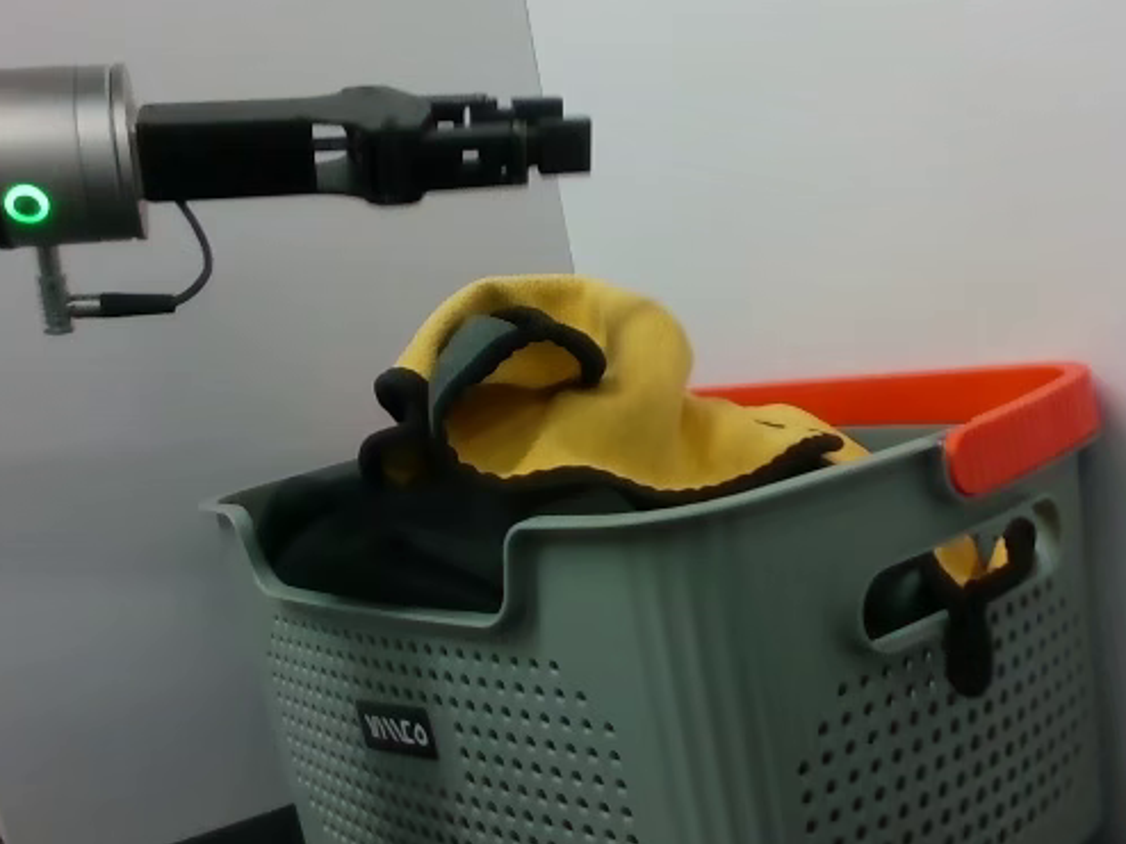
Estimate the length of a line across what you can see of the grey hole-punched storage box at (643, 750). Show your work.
Actual span ≈ 34.7 cm
Edges: (298, 780), (1093, 712)
Span in the image = √((1093 - 298)² + (780 - 712)²) = 798 px
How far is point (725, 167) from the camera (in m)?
0.714
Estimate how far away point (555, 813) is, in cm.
48.9
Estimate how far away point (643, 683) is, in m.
0.440
